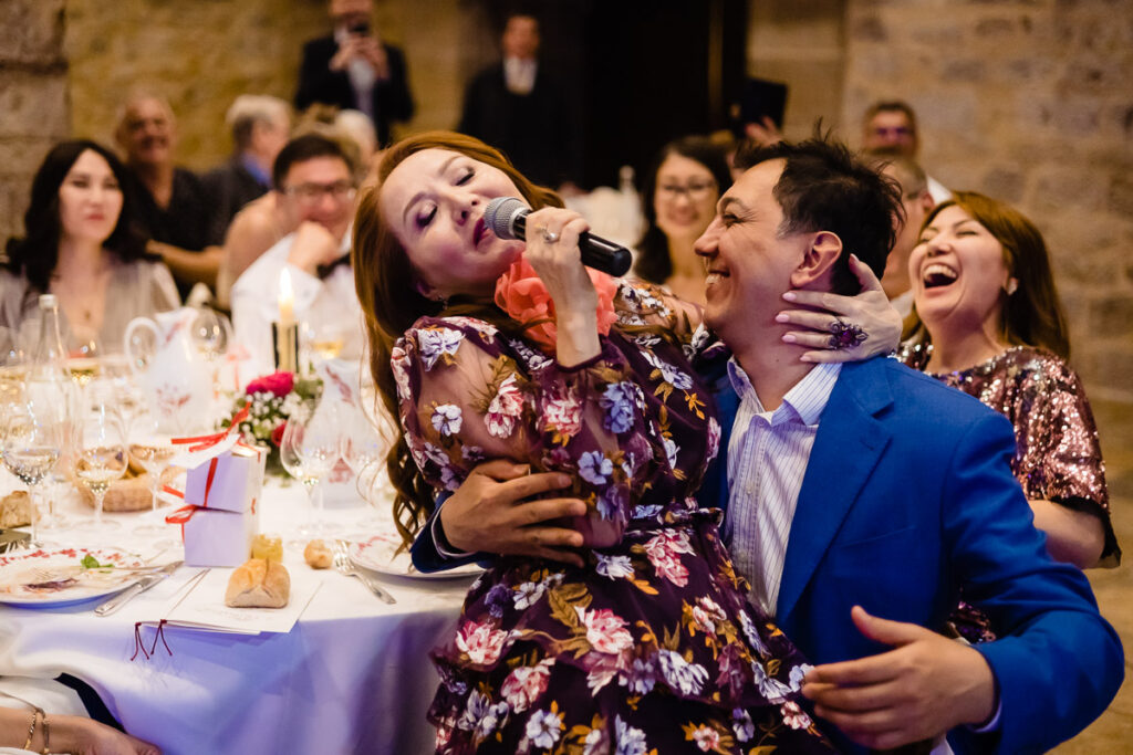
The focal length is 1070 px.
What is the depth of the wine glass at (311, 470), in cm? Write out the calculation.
Edge pixels: (330, 416), (304, 532)
Physical size: about 22.5 cm
Apparent size = sqrt((330 - 304)^2 + (532 - 416)^2) = 119 px
Depth = focal length * physical size / apparent size = 1070 * 22.5 / 119 = 202.3 cm
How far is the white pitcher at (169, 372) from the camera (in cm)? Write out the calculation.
Edge pixels: (157, 314), (188, 436)
Physical size: about 29.7 cm
Apparent size = sqrt((188 - 157)^2 + (436 - 314)^2) = 126 px
Depth = focal length * physical size / apparent size = 1070 * 29.7 / 126 = 252.2 cm
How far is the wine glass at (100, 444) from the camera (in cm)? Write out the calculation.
Edge pixels: (110, 385), (94, 524)
Physical size: about 25.4 cm
Apparent size = sqrt((110 - 94)^2 + (524 - 385)^2) = 140 px
Depth = focal length * physical size / apparent size = 1070 * 25.4 / 140 = 194.1 cm
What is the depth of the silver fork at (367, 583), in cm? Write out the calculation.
Edge pixels: (334, 539), (387, 604)
Physical size: about 14.2 cm
Apparent size = sqrt((387 - 334)^2 + (604 - 539)^2) = 84 px
Depth = focal length * physical size / apparent size = 1070 * 14.2 / 84 = 180.9 cm
